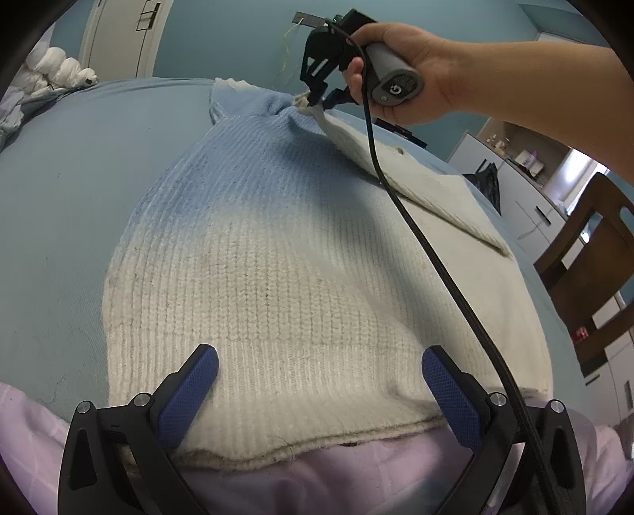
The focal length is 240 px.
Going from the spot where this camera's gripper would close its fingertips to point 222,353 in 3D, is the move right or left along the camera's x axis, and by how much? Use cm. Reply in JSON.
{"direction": "left", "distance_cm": 5.2}

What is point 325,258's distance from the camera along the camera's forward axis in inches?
7.45

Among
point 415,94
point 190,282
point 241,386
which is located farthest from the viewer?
point 415,94

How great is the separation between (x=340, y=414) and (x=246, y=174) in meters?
0.220

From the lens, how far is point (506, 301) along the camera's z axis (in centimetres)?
28.2

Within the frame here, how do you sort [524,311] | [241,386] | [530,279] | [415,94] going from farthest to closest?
[530,279] > [524,311] > [415,94] > [241,386]

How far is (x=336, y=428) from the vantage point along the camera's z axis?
91mm

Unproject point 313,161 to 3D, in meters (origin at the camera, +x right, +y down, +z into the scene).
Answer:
(-0.012, -0.145, 0.293)

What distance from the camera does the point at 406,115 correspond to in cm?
19.0

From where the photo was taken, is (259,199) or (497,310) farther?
(497,310)

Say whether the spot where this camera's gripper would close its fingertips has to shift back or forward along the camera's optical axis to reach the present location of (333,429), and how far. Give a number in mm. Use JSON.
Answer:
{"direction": "back", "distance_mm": 40}

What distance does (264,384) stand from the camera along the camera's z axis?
0.111 metres

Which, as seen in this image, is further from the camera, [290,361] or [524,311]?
[524,311]

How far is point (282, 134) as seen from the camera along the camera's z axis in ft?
1.013

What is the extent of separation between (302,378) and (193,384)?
0.058 metres

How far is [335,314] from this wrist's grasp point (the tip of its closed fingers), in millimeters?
25

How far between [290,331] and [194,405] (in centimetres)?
7.0

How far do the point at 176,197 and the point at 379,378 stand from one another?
200mm

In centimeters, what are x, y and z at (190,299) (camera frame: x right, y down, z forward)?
(-7.6, 1.5, 12.5)

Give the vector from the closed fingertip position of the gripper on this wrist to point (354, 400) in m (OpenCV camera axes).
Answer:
(0.017, 0.033, -0.015)

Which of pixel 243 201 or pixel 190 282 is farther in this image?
pixel 243 201

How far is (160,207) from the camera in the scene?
0.152m

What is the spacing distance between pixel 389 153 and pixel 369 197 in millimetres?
237

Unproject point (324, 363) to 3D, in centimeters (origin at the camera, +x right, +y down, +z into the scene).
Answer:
(0.1, 5.1, 12.9)

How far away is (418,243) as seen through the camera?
10.57 inches

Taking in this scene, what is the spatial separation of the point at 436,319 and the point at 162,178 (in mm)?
279

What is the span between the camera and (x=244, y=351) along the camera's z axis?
11.9 centimetres
